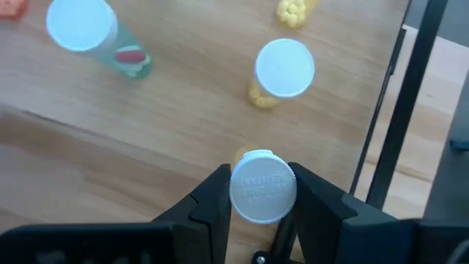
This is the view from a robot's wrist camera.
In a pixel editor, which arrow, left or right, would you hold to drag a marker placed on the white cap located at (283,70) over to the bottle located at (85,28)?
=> left
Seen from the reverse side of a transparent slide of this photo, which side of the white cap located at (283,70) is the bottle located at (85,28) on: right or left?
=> right
